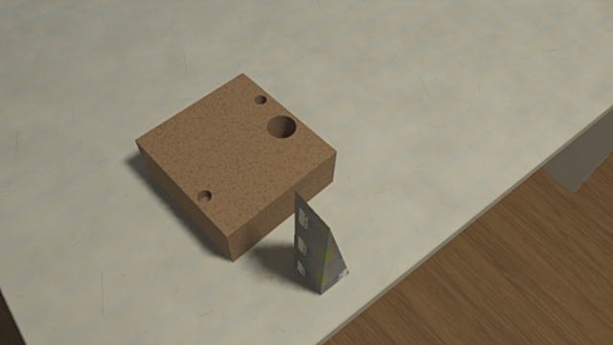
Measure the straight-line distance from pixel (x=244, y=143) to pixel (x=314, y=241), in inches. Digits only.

7

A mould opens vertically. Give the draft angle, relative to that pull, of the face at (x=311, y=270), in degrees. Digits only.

0

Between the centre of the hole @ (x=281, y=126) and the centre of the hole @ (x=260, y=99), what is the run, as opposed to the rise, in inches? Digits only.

2

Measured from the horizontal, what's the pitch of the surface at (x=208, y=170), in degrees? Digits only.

0

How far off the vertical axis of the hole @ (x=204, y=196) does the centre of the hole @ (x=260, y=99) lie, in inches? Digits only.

6

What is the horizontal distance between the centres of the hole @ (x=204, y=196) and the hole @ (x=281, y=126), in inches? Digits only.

5

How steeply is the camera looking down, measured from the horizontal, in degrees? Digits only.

56

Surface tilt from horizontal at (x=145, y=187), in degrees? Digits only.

0

